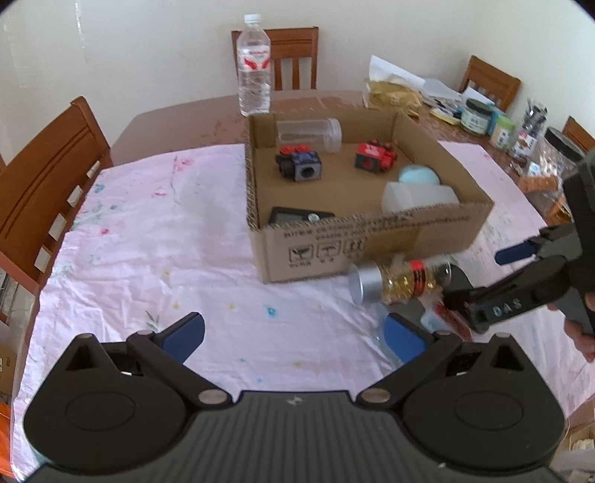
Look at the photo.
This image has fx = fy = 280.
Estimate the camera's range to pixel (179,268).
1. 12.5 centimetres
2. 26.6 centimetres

2. 26.6 centimetres

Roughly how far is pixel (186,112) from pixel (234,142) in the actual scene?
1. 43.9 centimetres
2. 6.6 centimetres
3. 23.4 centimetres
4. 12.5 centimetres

3. 23.4 centimetres

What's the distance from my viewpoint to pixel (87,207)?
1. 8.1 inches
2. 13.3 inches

2. 13.3 inches

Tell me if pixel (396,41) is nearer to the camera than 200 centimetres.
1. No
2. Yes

2. Yes

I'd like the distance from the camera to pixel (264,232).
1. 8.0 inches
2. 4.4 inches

1. 8.0 inches

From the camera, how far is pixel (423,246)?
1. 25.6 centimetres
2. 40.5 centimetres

1. 25.6 centimetres

